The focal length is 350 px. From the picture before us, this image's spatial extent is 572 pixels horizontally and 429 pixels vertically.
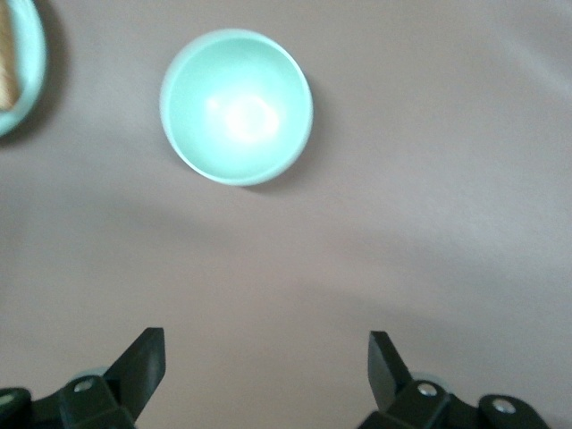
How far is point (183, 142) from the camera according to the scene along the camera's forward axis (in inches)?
12.91

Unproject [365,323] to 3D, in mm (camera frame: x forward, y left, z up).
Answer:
(388, -87, -119)

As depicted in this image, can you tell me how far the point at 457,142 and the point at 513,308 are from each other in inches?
7.69

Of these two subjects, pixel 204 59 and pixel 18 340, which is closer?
pixel 204 59

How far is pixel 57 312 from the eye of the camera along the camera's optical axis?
397 millimetres

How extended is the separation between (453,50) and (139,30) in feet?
1.075

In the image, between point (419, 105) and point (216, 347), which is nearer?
point (419, 105)

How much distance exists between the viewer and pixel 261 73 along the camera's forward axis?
342mm

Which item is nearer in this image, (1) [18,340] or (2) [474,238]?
(2) [474,238]

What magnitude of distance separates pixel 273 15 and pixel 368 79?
0.118 m

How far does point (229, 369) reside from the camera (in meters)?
0.398

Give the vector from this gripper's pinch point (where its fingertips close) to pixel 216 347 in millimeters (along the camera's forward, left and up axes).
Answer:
(232, 72, -86)

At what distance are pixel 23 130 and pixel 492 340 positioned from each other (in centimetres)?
56.9

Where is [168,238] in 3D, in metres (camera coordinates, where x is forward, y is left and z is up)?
(0.384, 0.134, -0.022)

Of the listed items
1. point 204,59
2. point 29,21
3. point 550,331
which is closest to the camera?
point 204,59

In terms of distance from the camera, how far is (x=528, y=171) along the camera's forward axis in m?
0.366

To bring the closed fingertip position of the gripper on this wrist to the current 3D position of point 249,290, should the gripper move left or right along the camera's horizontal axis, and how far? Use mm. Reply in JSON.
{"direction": "left", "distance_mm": 33}

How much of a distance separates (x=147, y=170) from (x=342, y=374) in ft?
1.040

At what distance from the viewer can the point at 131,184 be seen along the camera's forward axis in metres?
0.378

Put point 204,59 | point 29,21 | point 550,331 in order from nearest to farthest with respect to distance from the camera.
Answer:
point 204,59 < point 29,21 < point 550,331

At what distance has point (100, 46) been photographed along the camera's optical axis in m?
0.363

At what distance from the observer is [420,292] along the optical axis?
15.07 inches

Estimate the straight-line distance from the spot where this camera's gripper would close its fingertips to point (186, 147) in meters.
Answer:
0.225

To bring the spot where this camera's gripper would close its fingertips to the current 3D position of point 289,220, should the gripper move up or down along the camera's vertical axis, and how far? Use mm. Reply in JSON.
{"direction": "up", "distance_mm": 60}

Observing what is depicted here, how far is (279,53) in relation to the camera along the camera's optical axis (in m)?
0.310

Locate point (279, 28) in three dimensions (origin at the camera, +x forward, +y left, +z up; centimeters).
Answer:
(35.7, 1.0, 19.7)

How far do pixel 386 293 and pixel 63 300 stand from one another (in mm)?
369
